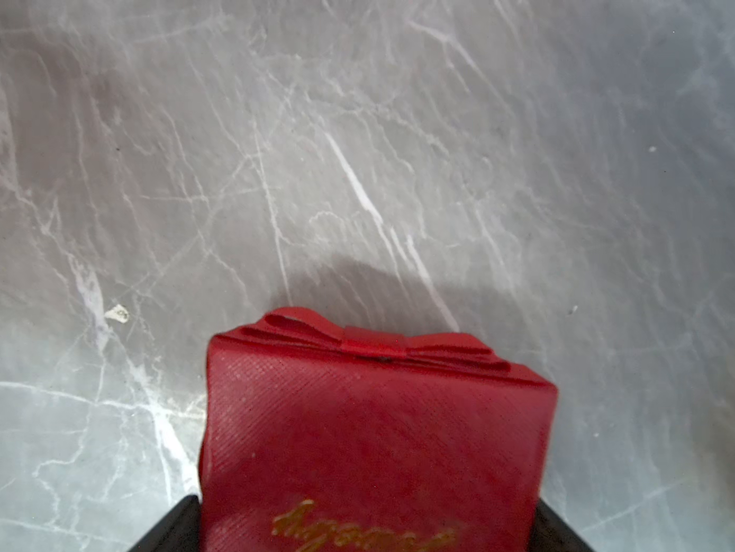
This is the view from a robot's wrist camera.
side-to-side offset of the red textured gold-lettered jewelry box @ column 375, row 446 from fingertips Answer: Right: 0.3 cm.
